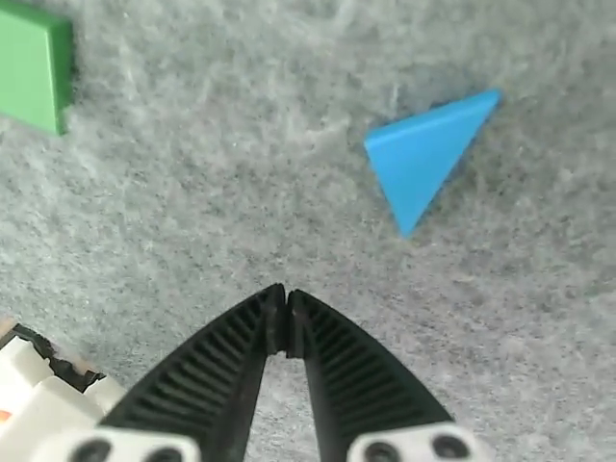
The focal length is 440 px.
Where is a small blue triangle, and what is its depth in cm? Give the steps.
Pixel: (428, 155)
Edge pixels: (392, 123), (455, 165)
Apparent size = sqrt((455 - 392)^2 + (165 - 123)^2) = 76 px
Physical size ≈ 2.1 cm
Distance from the camera = focal length * physical size / apparent size = 440 * 2.1 / 76 = 12.2 cm
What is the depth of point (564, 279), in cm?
14.5
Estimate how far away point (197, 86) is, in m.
0.133
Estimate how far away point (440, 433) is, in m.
0.077
